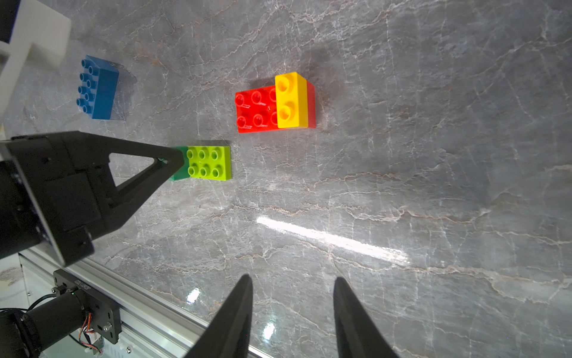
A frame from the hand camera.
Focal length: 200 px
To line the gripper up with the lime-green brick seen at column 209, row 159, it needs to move 8 centimeters to the left.
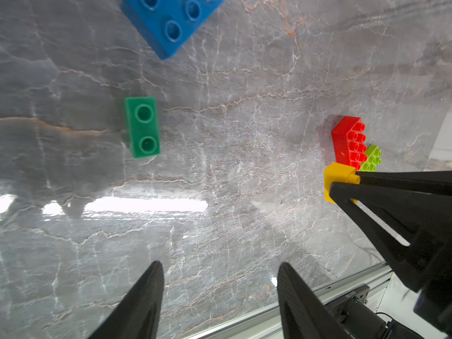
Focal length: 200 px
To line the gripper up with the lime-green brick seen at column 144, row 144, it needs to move 4 centimeters to the left.
